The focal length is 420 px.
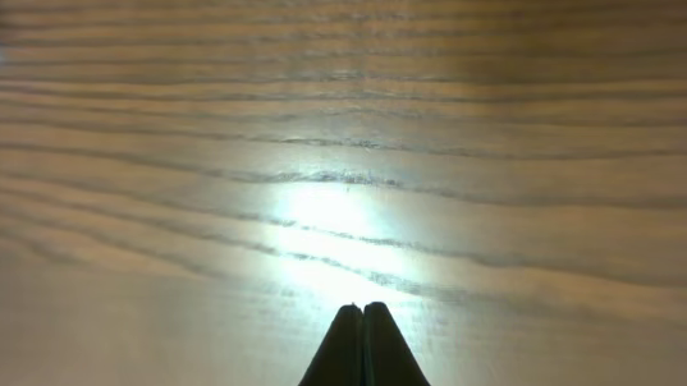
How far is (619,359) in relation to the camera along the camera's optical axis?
156 millimetres

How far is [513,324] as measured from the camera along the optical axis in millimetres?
162

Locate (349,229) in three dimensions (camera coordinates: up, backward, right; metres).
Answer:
(-0.014, -0.163, 0.003)

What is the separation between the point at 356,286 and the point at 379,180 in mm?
50

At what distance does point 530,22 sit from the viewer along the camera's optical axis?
0.385 feet

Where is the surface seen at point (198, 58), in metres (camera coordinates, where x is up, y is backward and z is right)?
(0.048, -0.149, -0.052)

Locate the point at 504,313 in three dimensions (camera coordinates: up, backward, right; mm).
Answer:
(-47, -161, 63)

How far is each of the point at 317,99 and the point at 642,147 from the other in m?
0.105

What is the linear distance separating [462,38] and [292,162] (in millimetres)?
74

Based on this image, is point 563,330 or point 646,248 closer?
point 646,248

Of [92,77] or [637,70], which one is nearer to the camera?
[637,70]

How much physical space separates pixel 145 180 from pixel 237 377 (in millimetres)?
113

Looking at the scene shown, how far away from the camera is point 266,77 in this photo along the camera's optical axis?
14.5cm

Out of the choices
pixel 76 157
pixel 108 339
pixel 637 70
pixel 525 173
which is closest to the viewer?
pixel 637 70

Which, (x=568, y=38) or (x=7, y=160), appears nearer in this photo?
(x=568, y=38)

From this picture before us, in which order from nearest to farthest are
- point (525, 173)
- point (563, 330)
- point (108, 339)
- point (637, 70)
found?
point (637, 70) → point (525, 173) → point (563, 330) → point (108, 339)

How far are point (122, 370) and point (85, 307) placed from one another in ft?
0.145

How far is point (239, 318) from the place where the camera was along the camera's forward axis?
200 millimetres

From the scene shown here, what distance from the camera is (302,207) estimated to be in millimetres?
164

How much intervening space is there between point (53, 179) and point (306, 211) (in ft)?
0.401

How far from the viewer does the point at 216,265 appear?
0.189m

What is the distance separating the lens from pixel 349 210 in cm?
15.9

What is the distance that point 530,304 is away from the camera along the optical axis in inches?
6.17
